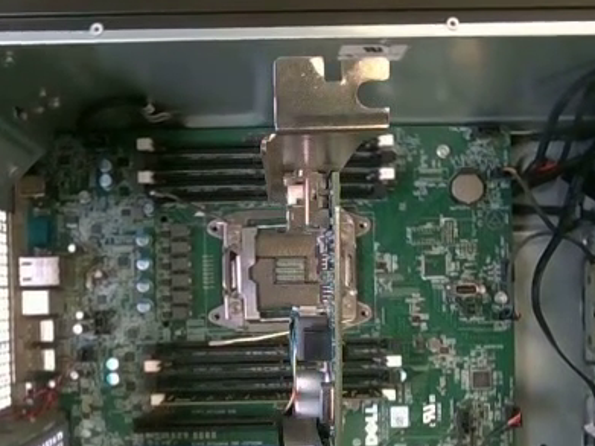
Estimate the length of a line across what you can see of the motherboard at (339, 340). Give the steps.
Real span: about 30.2 cm
Edge pixels: (28, 342), (512, 340)
Apparent span = sqrt((512 - 28)^2 + (342 - 340)^2) = 484 px
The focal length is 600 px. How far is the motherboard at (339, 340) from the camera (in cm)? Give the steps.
Depth = focal length * real span / apparent span = 600 * 30.2 / 484 = 37.4 cm
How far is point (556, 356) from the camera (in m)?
0.389
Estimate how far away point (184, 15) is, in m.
0.230
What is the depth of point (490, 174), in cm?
38.0
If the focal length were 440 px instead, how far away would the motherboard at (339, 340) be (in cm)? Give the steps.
Depth = focal length * real span / apparent span = 440 * 30.2 / 484 = 27.5 cm
